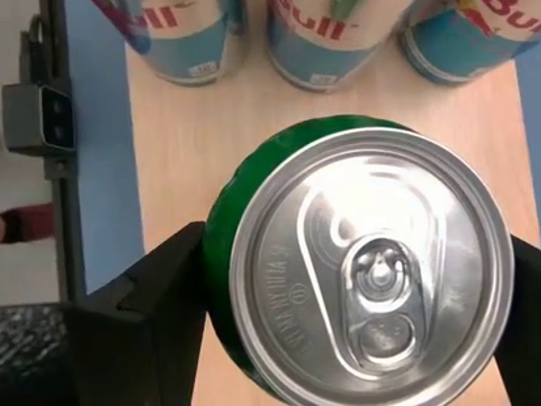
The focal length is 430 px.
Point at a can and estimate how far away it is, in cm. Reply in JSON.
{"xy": [359, 261], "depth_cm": 7.3}
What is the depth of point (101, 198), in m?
0.324
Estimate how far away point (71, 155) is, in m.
0.319
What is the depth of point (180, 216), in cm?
20.0
